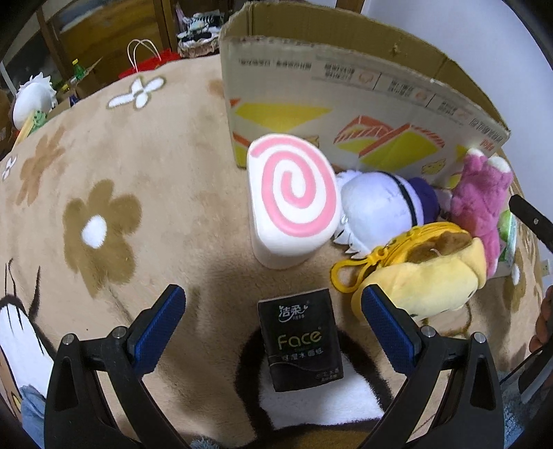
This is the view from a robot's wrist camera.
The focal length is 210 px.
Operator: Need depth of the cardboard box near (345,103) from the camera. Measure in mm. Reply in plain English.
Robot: About 104 mm from the camera.
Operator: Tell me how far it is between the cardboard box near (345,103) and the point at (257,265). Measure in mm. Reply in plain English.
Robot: ~121 mm
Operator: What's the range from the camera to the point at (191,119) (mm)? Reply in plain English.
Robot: Roughly 195 mm from the viewpoint.
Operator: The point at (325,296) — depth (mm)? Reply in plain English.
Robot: I'd estimate 121 mm.
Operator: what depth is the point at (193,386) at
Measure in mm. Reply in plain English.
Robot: The point at (193,386) sits about 114 mm away.
